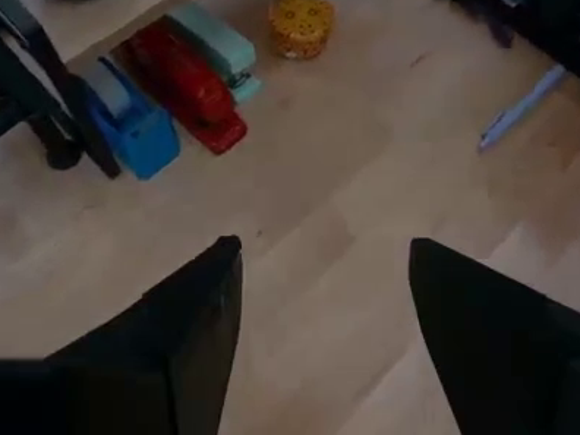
So in this frame, is the gripper off to the left or the right of the teal stapler located at (x=226, y=49)?
right
How should the gripper move sideways to get away from the red stapler located at (x=183, y=84): to the left or to the right?
right
Down or up — which way should the gripper shift in the frame to retreat from the teal stapler located at (x=226, y=49)?
down
